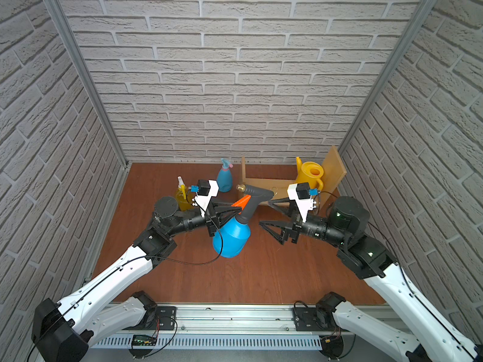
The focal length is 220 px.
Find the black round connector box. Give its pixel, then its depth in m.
(332, 345), 0.711 m
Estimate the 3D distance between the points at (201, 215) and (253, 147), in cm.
73.0
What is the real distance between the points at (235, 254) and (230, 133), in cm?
66.1
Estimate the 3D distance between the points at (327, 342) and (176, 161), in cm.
104.4
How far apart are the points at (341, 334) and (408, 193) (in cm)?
53.8
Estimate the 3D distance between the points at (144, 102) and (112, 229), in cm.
58.8
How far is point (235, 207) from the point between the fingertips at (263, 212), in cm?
8.1
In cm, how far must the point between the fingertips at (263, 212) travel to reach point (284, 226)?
9.3
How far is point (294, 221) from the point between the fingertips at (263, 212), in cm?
9.5
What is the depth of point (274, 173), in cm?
119.8
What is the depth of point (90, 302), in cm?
42.1
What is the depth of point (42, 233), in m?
0.685
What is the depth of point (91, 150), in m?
0.951
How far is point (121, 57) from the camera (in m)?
0.844
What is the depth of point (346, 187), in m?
1.152
